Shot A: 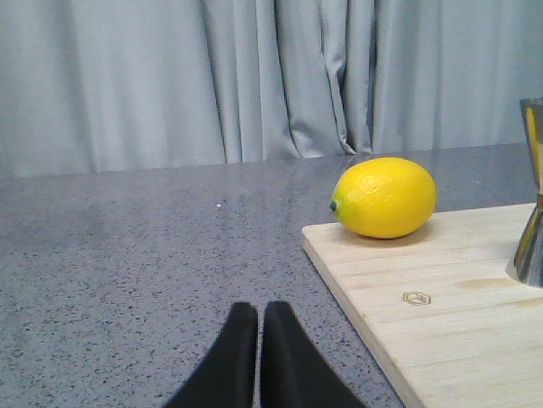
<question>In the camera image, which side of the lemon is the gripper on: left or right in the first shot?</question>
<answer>left</answer>
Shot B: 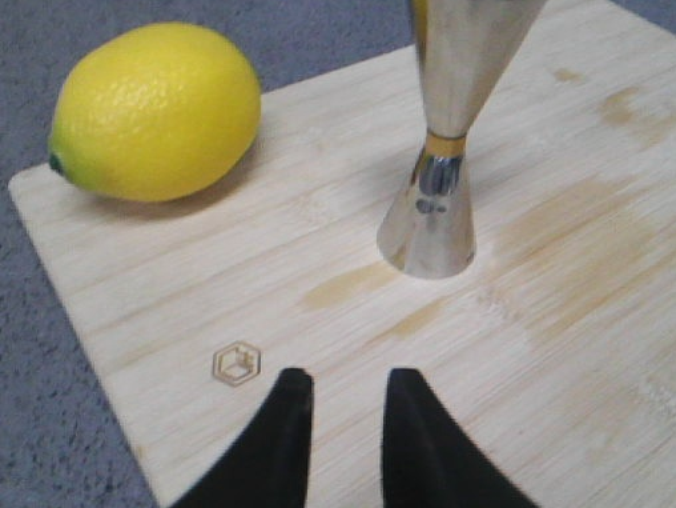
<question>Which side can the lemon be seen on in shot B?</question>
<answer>left</answer>
